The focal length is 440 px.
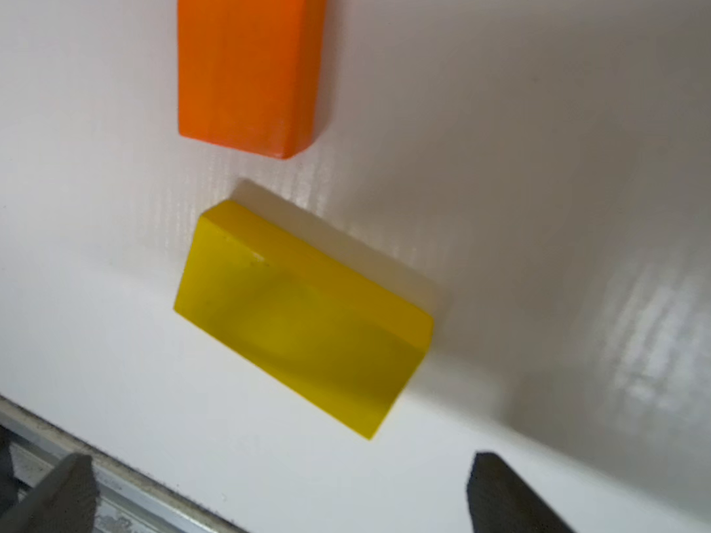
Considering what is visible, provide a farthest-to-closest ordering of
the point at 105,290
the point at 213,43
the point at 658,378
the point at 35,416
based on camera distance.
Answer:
1. the point at 35,416
2. the point at 105,290
3. the point at 658,378
4. the point at 213,43

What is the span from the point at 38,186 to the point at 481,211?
0.427 ft

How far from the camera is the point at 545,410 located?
0.117m

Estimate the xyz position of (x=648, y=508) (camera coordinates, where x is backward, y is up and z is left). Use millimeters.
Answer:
(-121, -52, -66)

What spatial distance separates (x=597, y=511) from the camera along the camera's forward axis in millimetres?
124

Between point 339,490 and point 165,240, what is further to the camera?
point 339,490

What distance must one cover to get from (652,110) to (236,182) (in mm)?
86

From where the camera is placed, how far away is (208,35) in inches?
3.39

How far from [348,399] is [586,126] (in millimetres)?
73

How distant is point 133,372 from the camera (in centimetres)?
14.5

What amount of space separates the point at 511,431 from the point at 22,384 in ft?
0.599

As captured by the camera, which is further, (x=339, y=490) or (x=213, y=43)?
(x=339, y=490)

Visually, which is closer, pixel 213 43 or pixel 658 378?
pixel 213 43

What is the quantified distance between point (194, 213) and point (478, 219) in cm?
7.1

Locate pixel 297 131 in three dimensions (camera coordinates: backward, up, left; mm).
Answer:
(-93, 27, 13)

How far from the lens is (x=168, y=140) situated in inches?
4.26

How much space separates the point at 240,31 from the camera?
8.5cm

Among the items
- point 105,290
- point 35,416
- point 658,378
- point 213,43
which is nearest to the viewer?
point 213,43

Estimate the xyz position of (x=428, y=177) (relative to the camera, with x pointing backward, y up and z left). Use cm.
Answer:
(-10.2, 1.9, -1.5)

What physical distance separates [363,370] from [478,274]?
1.32 inches

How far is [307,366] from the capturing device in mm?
108

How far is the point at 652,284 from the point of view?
0.102m

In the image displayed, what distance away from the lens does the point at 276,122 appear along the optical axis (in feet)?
0.296
